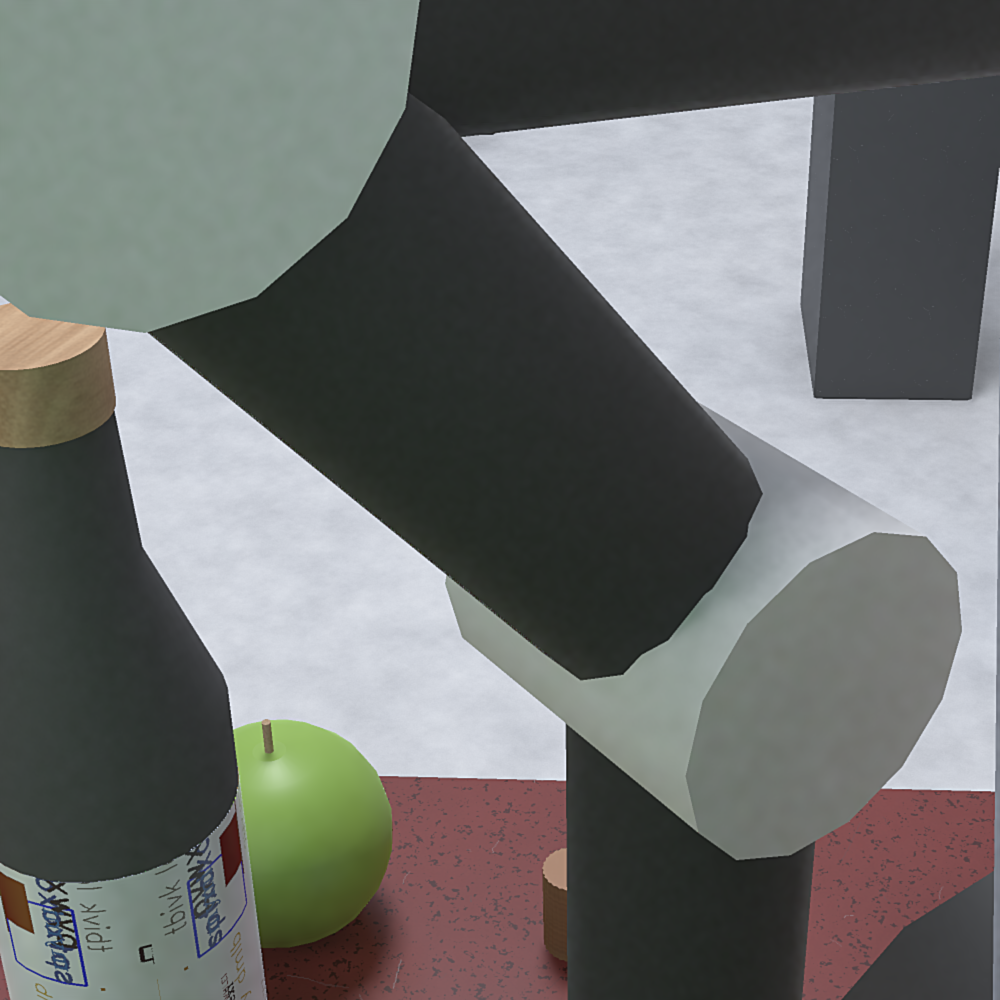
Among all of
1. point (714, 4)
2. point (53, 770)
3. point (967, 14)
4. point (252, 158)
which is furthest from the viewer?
point (53, 770)

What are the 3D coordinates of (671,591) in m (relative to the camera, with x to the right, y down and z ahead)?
(0.029, 0.015, 0.323)

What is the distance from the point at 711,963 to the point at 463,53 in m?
0.20

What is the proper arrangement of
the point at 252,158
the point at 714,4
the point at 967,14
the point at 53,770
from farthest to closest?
the point at 53,770, the point at 967,14, the point at 714,4, the point at 252,158

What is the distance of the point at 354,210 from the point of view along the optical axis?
25.1 centimetres

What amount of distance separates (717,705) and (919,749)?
1.35 metres

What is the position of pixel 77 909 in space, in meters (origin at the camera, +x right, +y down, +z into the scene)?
(-0.091, 0.088, 0.418)

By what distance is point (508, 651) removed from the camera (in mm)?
369

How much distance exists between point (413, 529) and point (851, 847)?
32.2cm

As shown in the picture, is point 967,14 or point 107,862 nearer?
point 967,14

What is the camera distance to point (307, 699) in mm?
1701

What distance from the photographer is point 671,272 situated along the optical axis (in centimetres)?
241.3

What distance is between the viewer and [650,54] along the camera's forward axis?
30.1cm

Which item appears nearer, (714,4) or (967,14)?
(714,4)

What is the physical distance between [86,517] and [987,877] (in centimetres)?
20.1

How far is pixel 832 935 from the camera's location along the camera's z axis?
0.55 meters

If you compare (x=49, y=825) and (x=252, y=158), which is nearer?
(x=252, y=158)

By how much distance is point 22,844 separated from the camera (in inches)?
16.18

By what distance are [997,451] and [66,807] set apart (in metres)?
1.74

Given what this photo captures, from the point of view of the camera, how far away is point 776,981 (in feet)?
1.30

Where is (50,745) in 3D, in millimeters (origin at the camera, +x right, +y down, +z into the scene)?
(-93, 51, 399)

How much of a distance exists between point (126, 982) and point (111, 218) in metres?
0.26

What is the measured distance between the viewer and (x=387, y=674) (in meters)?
1.73
